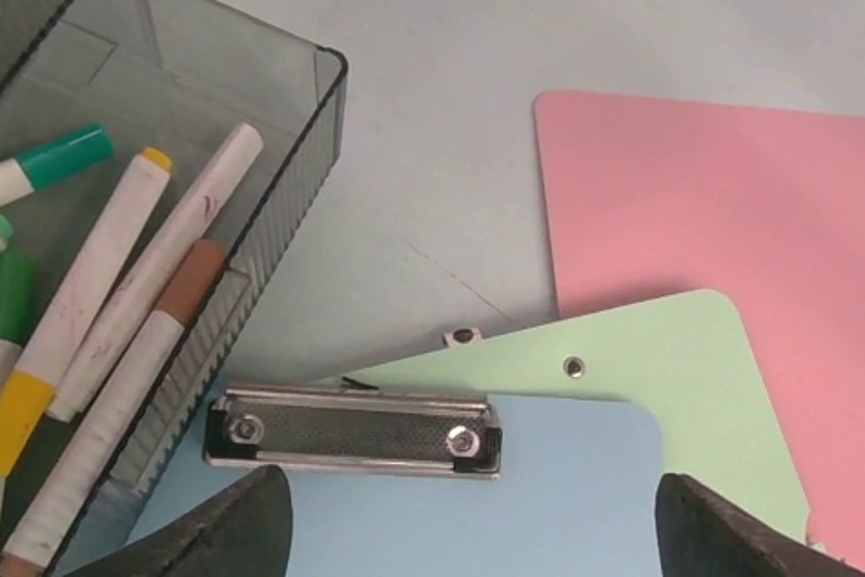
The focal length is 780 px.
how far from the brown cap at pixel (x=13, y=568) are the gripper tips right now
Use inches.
6.2 inches
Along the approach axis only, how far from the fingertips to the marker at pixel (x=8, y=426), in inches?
2.3 inches
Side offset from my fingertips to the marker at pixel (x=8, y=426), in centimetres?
13.5 centimetres to the left
